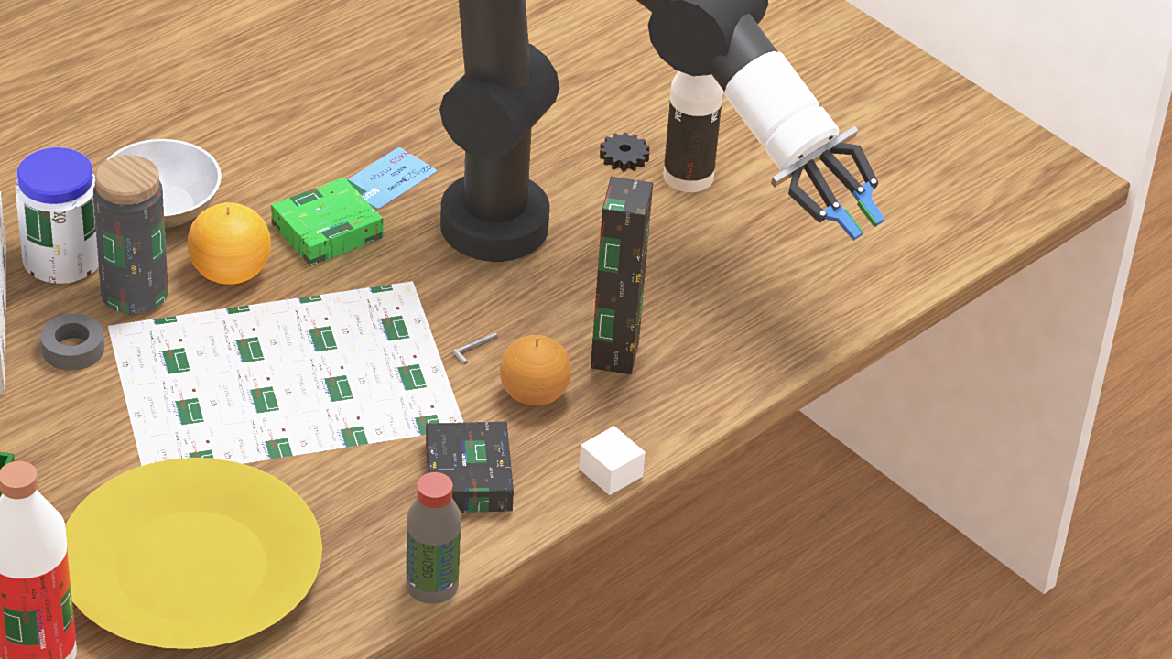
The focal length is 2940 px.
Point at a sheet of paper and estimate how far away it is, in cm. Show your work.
Position in the image: (283, 376)
Edge pixels: (126, 401), (439, 356)
Apparent size = √((439 - 126)² + (401 - 356)²) = 316 px
Real size ≈ 29.6 cm
Distance = focal length × real size / apparent size = 2940 × 29.6 / 316 = 275.4 cm
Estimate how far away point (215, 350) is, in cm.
277.5
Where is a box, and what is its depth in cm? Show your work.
Position in the image: (327, 221)
Edge pixels: (285, 237), (369, 204)
Apparent size = √((369 - 285)² + (237 - 204)²) = 90 px
Real size ≈ 9.0 cm
Distance = focal length × real size / apparent size = 2940 × 9.0 / 90 = 294.0 cm
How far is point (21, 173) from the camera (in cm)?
277.2
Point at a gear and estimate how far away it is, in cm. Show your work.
Position in the image: (624, 152)
Edge pixels: (600, 152), (649, 152)
Apparent size = 649 - 600 = 49 px
Real size ≈ 5.1 cm
Distance = focal length × real size / apparent size = 2940 × 5.1 / 49 = 306.0 cm
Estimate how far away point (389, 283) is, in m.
2.86
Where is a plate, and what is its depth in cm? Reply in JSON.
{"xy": [191, 553], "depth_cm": 257.5}
